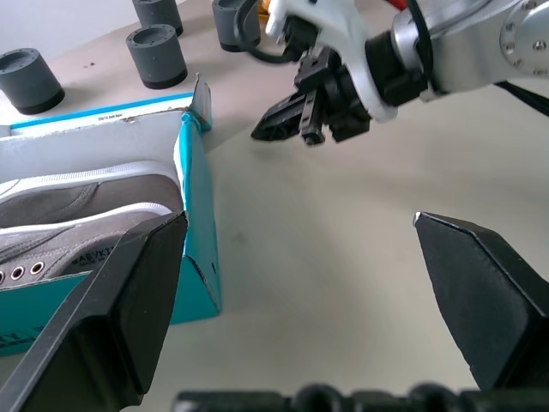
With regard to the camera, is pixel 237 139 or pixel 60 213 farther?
pixel 237 139

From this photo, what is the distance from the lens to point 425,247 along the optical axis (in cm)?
9.9

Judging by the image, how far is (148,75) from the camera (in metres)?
0.422

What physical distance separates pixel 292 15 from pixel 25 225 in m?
0.236

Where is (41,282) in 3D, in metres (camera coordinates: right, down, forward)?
(-0.123, 0.039, 0.180)

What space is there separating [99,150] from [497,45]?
11.58 inches

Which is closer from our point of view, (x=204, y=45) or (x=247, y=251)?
(x=247, y=251)

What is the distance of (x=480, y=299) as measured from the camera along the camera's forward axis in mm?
73

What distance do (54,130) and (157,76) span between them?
177 mm

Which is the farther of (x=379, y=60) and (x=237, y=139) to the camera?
(x=237, y=139)

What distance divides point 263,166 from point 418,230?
0.767 feet

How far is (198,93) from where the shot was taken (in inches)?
12.84

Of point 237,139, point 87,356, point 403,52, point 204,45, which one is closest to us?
point 87,356

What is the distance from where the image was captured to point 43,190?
0.254 m

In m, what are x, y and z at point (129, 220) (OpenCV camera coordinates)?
(-0.094, 0.007, 0.224)

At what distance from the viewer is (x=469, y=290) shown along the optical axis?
0.251ft

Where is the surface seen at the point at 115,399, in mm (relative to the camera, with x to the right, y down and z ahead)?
(-31, 37, 66)

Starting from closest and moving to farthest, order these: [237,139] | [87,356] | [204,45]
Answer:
[87,356]
[237,139]
[204,45]

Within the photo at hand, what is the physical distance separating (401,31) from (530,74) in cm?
8.1

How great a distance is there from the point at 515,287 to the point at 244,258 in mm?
214

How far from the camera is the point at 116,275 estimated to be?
66 millimetres

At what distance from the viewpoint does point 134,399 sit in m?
0.070

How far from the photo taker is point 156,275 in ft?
0.254
